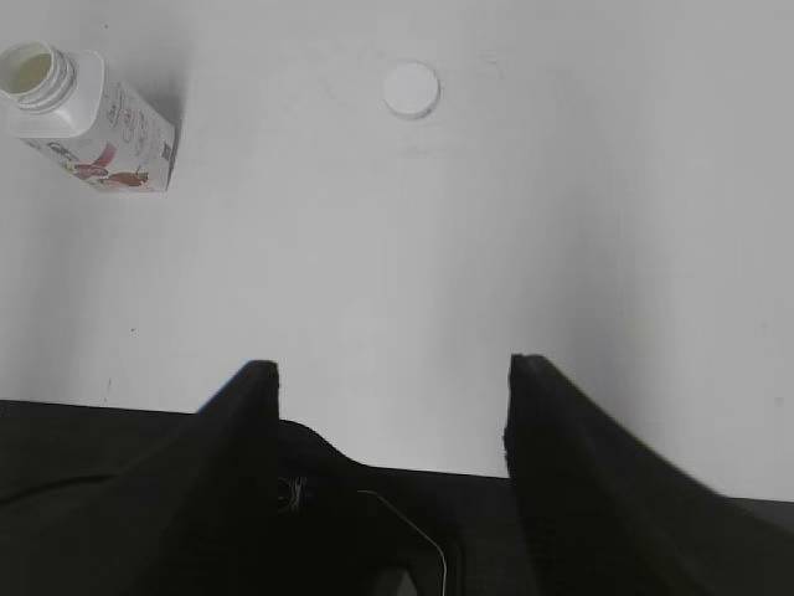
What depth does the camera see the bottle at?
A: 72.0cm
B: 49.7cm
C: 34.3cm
C
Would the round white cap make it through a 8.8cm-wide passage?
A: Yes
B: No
A
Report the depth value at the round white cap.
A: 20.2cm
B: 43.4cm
B
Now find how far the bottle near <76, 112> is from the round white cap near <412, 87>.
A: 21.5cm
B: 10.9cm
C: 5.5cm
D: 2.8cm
A
